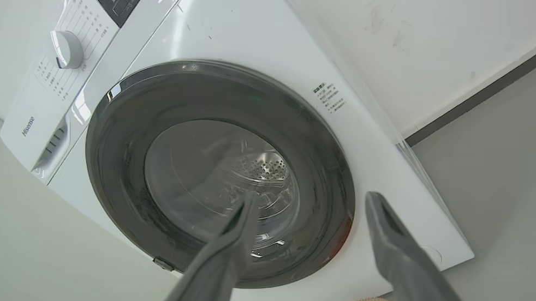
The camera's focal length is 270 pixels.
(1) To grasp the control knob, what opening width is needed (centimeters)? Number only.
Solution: 3.7
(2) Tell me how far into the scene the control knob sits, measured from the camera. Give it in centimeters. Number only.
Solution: 38.4
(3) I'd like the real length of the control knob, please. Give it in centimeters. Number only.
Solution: 5.2
